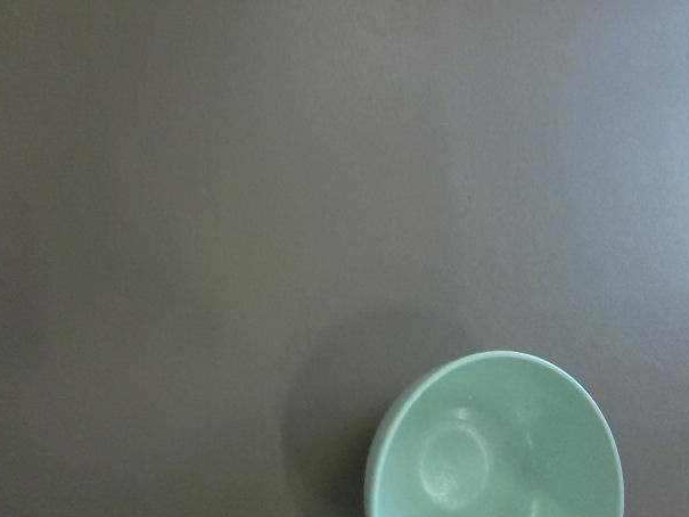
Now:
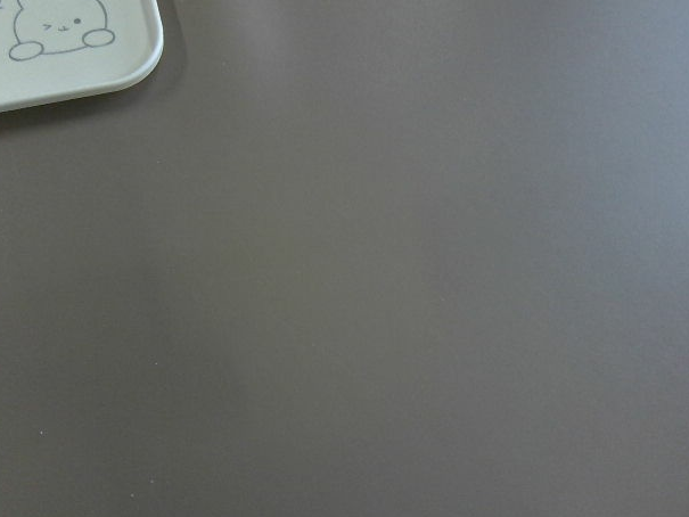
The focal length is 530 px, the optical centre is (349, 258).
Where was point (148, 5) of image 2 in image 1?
out of view
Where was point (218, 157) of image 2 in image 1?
out of view
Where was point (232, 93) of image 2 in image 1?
out of view
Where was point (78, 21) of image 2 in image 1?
out of view
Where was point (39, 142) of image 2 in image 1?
out of view
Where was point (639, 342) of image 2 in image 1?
[222, 226]
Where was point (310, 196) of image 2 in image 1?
out of view
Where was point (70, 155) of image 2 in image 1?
out of view
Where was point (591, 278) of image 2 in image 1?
[187, 147]
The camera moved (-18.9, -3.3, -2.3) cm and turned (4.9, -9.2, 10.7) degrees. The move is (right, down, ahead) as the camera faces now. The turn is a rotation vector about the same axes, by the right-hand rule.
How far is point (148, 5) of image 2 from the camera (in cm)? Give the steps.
In image 1: out of view, so can't triangulate
Depth by eye ≈ 32.2 cm
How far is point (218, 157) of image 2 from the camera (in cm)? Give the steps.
In image 1: out of view, so can't triangulate
Depth by eye ≈ 30.7 cm
